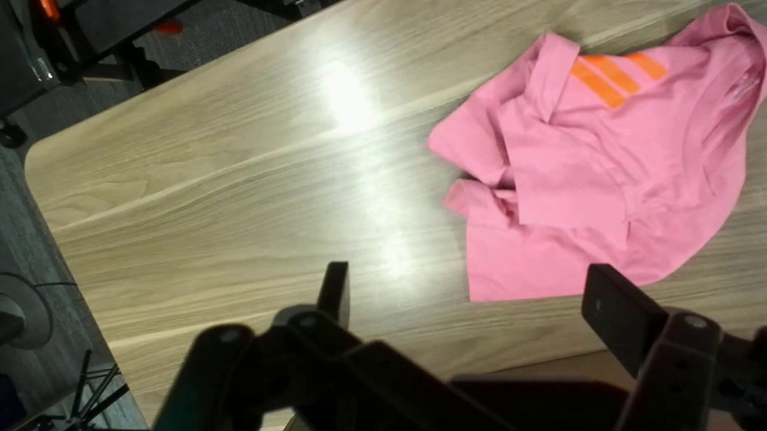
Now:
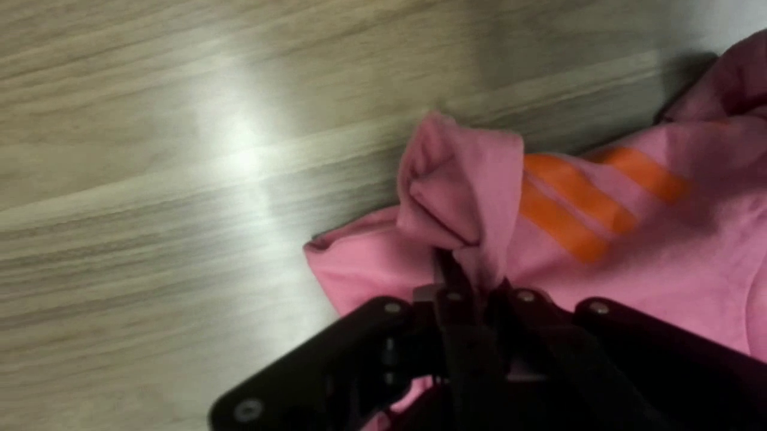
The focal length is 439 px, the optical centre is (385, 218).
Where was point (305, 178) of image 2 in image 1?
[428, 113]
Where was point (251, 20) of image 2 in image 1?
[402, 47]
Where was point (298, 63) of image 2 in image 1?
[423, 63]
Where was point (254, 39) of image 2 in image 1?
[404, 55]
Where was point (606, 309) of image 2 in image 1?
on the gripper
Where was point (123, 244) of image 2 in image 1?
[352, 150]
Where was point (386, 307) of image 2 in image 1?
on the gripper
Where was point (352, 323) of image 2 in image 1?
on the gripper
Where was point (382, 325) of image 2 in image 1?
on the gripper
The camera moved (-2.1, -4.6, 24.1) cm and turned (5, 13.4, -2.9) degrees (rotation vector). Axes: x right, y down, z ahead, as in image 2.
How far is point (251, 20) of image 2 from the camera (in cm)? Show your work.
Match in image 1: (402, 47)
Lens distortion: small
With the camera's turn undone = (402, 47) rotated by (-5, -13.4, 2.9) degrees = (307, 86)
Parallax in y = 86 - 20 = 66 px
Pixels from centre = 86 - 218 = -132 px
Depth = (focal length * move down - pixels from centre * move ahead) / parallax = (439 * (-4.6) - (-132) * 24.1) / 66 = (-2019.4 - (-3181.2)) / 66 = 1161.8 / 66 = 17.6 cm
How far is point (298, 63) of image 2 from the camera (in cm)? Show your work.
Match in image 1: (423, 63)
Lens distortion: small
With the camera's turn undone = (423, 63) rotated by (-5, -13.4, 2.9) degrees = (327, 104)
Parallax in y = 104 - 63 = 41 px
Pixels from centre = 104 - 218 = -114 px
Depth = (focal length * move down - pixels from centre * move ahead) / parallax = (439 * (-4.6) - (-114) * 24.1) / 41 = (-2019.4 - (-2747.4)) / 41 = 728 / 41 = 17.8 cm
